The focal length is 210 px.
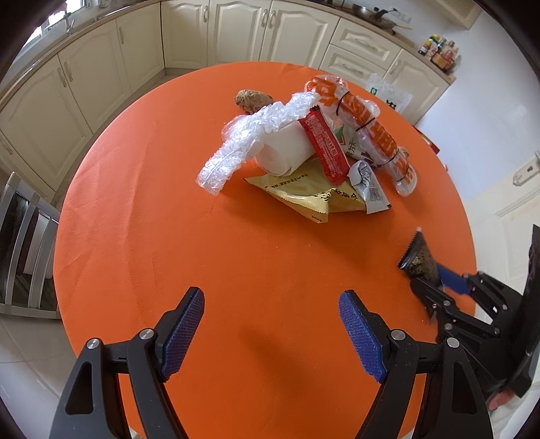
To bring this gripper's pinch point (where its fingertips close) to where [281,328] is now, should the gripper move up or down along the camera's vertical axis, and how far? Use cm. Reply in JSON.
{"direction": "down", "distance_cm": 4.3}

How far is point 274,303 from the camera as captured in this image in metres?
0.172

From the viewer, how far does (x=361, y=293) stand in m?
0.187

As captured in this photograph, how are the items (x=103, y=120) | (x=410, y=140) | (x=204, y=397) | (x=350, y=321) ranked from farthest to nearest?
(x=103, y=120), (x=410, y=140), (x=204, y=397), (x=350, y=321)

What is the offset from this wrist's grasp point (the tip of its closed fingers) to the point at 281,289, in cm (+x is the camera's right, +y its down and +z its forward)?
(1.1, 1.2, 4.6)

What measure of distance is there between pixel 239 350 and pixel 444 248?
29.3 centimetres

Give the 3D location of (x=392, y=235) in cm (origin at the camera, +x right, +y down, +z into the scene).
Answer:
(14.0, 0.1, 21.5)

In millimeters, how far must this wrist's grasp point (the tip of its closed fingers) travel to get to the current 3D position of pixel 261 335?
57

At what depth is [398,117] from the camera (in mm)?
318

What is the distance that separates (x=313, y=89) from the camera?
7.56 inches

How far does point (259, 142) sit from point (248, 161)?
0.154 feet

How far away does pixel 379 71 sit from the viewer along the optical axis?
39.07 inches

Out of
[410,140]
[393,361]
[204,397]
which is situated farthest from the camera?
[410,140]

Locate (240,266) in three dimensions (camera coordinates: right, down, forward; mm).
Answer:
(-25, 27, 178)

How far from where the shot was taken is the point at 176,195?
0.622 ft

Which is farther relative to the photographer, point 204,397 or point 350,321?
point 204,397

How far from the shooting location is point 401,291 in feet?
0.639

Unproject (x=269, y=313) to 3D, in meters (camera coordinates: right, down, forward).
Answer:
(0.000, 0.065, 0.169)

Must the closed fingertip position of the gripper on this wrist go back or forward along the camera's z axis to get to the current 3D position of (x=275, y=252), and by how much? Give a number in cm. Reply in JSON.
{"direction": "forward", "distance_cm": 5.6}

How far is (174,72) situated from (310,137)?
212.1cm

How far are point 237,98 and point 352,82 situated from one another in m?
1.478

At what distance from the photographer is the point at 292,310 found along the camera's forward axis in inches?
6.78

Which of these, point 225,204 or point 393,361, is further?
point 225,204

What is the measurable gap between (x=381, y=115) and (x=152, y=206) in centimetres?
38.9

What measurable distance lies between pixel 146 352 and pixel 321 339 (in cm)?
14.6

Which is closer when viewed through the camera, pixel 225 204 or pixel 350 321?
pixel 350 321

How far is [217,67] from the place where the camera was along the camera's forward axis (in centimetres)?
27.8
